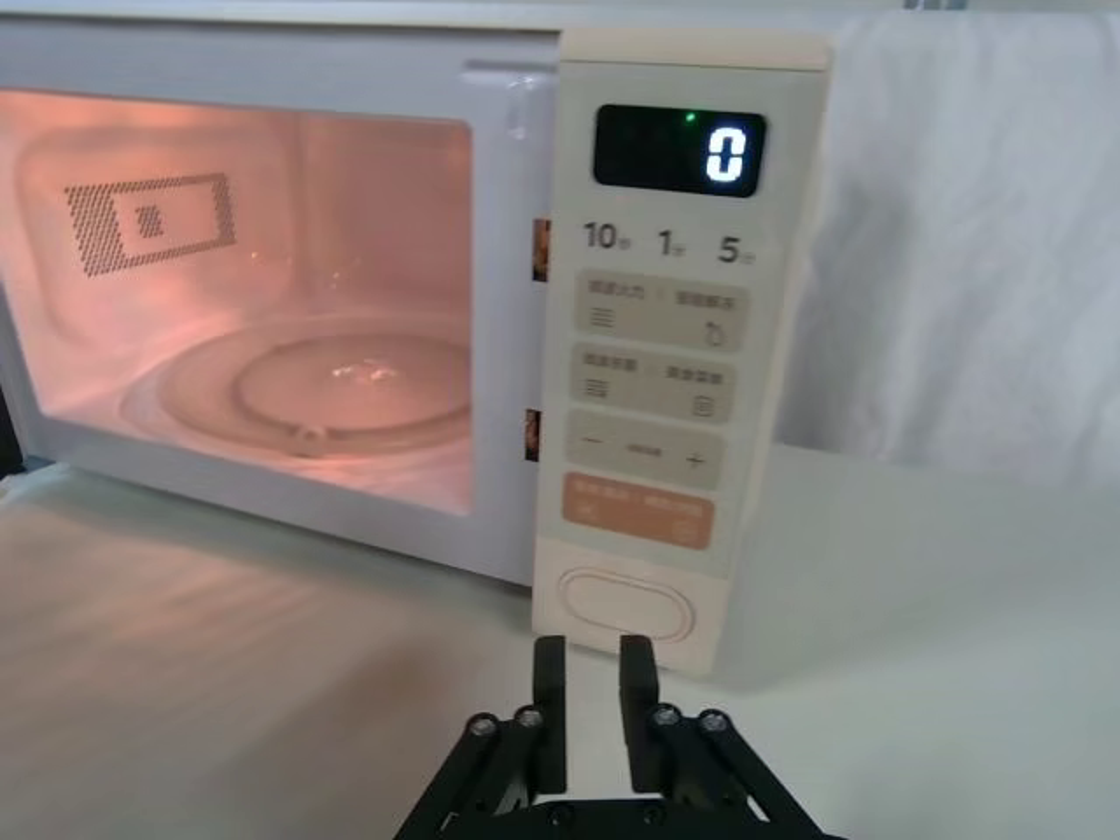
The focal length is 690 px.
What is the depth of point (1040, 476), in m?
0.565
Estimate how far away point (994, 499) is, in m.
0.470
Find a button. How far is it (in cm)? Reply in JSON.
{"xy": [636, 447], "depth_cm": 25.6}
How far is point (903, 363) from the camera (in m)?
0.560
